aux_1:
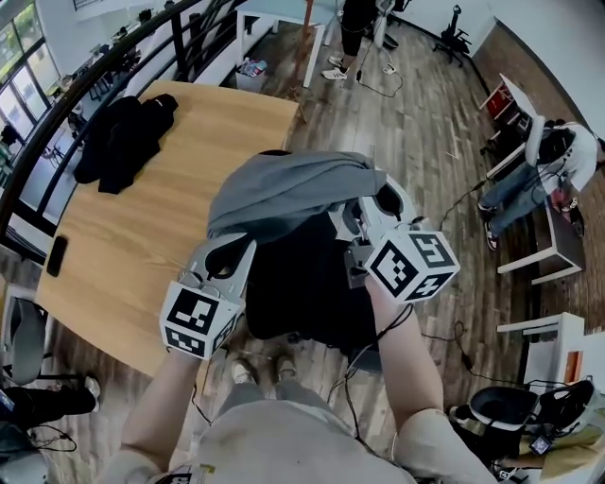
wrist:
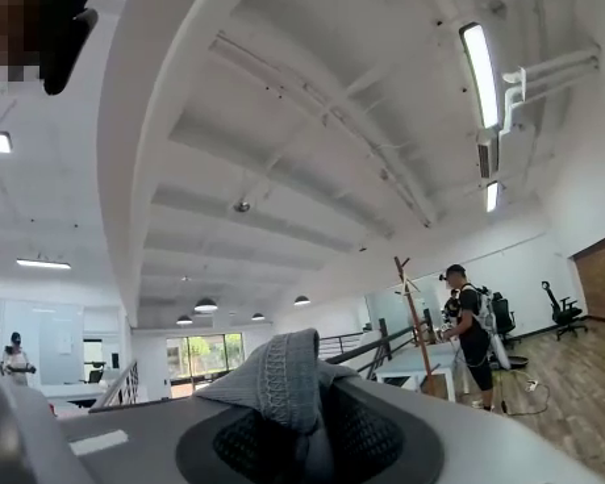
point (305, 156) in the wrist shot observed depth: 9.3 ft
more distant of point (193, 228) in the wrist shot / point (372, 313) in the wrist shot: Point (372, 313) in the wrist shot
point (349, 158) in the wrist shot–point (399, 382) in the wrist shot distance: 11.3 ft
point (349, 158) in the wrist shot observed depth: 9.8 ft
